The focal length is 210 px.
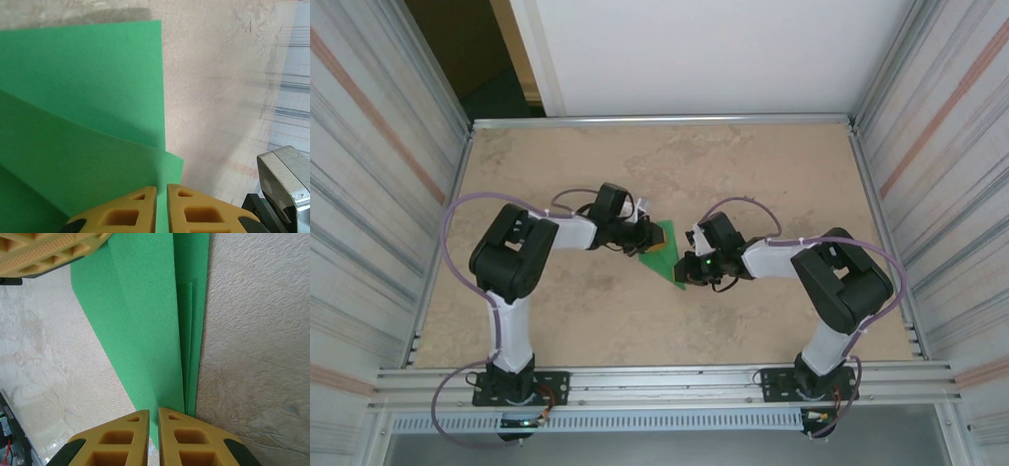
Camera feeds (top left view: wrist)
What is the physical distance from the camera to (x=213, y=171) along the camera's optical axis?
21.2cm

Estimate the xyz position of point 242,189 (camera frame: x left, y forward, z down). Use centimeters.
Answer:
(-16.4, 38.5, 13.6)

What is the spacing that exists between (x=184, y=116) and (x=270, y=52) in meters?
0.273

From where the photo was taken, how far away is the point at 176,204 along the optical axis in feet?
0.234

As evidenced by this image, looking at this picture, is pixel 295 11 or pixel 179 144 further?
pixel 295 11

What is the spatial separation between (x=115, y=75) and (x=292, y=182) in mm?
110

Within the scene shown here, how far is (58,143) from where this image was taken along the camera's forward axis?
63mm

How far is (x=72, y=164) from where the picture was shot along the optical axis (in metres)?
0.068

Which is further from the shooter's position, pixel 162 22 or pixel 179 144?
pixel 179 144

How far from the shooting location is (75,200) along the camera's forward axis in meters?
0.072

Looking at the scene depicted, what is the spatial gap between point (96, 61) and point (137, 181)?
56 mm

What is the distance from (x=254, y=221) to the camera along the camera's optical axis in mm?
60

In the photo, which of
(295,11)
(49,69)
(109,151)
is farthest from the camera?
(295,11)

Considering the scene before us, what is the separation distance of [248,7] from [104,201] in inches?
8.00

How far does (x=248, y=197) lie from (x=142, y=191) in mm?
130

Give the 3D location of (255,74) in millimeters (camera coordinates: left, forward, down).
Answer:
(-133, 272, -56)

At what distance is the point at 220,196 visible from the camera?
0.258 metres

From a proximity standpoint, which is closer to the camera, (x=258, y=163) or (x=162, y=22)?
(x=162, y=22)

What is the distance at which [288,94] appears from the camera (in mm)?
557

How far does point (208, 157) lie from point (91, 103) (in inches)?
5.55

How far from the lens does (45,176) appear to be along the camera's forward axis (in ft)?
0.203

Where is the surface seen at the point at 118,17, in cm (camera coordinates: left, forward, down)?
(1.3, 7.5, -3.6)

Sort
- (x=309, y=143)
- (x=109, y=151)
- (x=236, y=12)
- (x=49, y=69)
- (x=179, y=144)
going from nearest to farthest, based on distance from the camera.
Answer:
(x=49, y=69) < (x=109, y=151) < (x=179, y=144) < (x=236, y=12) < (x=309, y=143)
